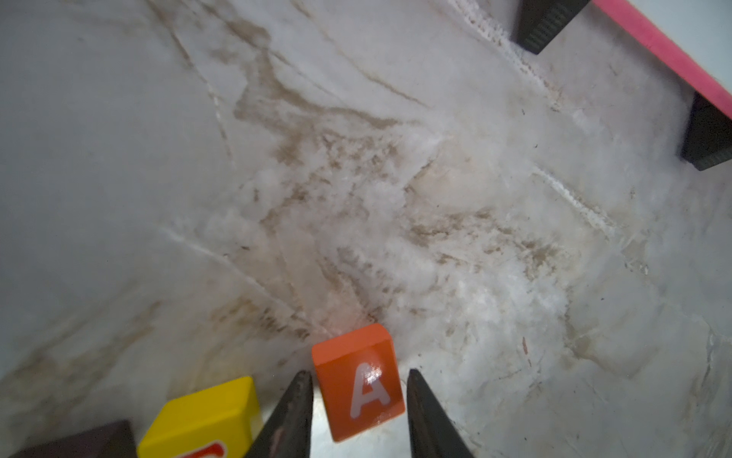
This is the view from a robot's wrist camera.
I want to know the distance between the gripper fingertips and the block @ (357, 388). In centimetres, please. Format: JSON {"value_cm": 0.9}
